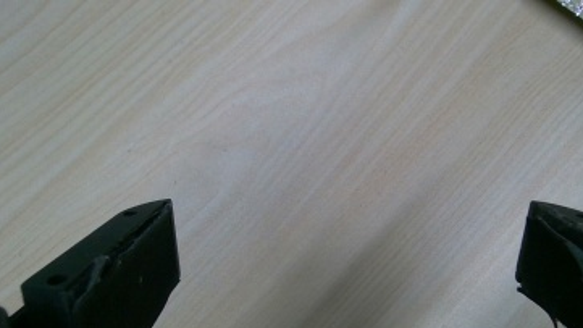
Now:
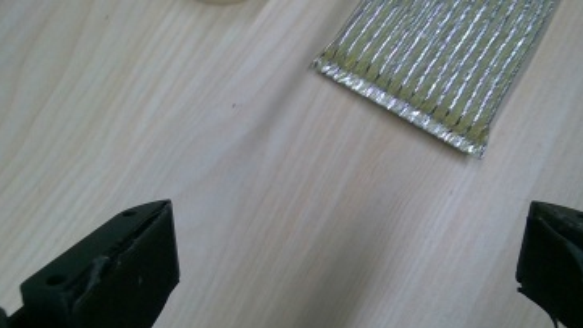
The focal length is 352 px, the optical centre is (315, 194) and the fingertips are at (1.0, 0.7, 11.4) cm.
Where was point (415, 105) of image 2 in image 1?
out of view
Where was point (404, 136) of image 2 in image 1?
[550, 22]
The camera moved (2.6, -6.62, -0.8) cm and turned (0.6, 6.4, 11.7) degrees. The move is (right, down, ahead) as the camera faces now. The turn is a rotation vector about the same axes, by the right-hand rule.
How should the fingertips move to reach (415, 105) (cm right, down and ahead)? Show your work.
Match in image 1: out of view, so can't triangulate
Depth: about 18.2 cm
Right of the camera = (x - centre x) * depth / focal length = (415 - 315) * 18.2 / 352 = 5.2 cm
Down from the camera = (y - centre y) * depth / focal length = (105 - 194) * 18.2 / 352 = -4.6 cm
Offset = (right, down, depth) - fingertips = (5.2, -4.6, 18.2) - (1.0, 0.7, 11.4) = (4.2, -5.3, 6.8) cm
Would the fingertips close on that exact spot? no
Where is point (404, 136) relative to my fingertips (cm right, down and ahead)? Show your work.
Match in image 1: (550, 22)
Lens distortion: small
Without the rotation = (550, 22) rotated by (-0.6, -6.4, -11.7) degrees = (460, -1)
Shift in y = -1 - 136 = -137 px
Pixels from centre = -1 - 194 = -195 px
Depth = (focal length * move down - pixels from centre * move ahead) / shift = (352 * (-6.62) - (-195) * (-0.8)) / (-137) = (-2330.24 - 156) / (-137) = -2486.24 / (-137) = 18.1 cm
Right of the camera = (x - centre x) * depth / focal length = (404 - 315) * 18.1 / 352 = 4.6 cm
Down from the camera = (y - centre y) * depth / focal length = (136 - 194) * 18.1 / 352 = -3.0 cm
Offset = (right, down, depth) - fingertips = (4.6, -3.0, 18.1) - (1.0, 0.7, 11.4) = (3.6, -3.7, 6.7) cm
Would the fingertips close on that exact spot? no
